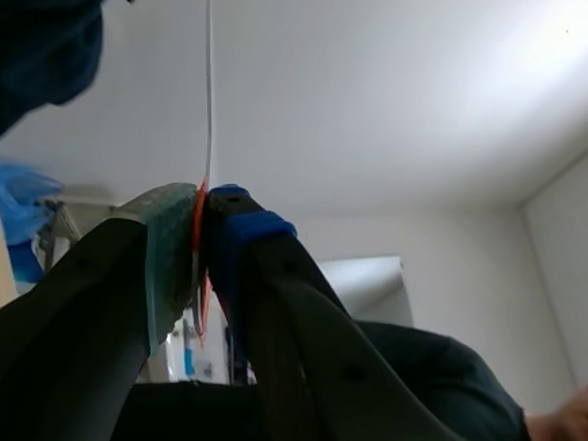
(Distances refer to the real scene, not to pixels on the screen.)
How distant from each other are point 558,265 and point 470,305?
395 mm

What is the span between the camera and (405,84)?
1.553 meters

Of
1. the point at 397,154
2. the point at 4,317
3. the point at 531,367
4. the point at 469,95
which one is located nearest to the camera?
the point at 4,317

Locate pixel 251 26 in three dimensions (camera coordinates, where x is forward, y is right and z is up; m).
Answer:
(1.274, -0.105, 0.478)

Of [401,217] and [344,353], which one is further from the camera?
[401,217]

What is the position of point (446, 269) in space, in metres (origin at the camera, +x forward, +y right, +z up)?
(2.466, 0.683, -0.220)

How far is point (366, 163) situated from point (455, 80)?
1.734 feet

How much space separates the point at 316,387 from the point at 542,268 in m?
2.617

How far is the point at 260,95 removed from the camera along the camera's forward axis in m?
1.543

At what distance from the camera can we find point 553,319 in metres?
2.412

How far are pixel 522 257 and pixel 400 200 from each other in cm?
63.4

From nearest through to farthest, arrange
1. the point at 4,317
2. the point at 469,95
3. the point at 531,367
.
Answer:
the point at 4,317
the point at 469,95
the point at 531,367

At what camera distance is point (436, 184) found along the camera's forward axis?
2.227m

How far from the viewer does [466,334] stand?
2.394 m

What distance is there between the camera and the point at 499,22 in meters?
1.342

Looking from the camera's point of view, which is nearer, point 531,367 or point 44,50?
point 44,50

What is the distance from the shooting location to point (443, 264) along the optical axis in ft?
8.113

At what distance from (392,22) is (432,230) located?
137.0 cm

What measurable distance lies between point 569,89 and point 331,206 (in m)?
1.045

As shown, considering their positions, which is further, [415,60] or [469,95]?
[469,95]

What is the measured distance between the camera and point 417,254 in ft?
8.143

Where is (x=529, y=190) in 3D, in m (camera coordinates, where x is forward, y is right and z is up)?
(2.338, 1.002, 0.133)

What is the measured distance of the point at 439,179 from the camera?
2.186 metres
